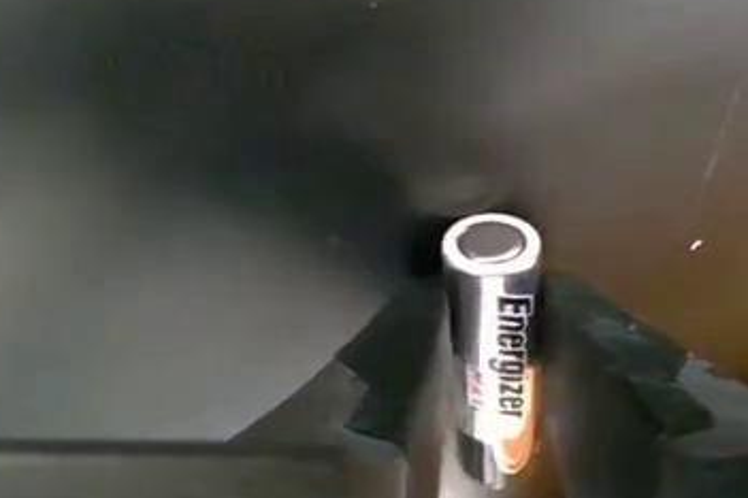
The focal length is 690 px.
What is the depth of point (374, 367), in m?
0.071
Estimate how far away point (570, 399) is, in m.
0.091
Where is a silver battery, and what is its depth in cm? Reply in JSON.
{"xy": [493, 247], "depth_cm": 9.3}
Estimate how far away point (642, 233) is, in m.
0.112
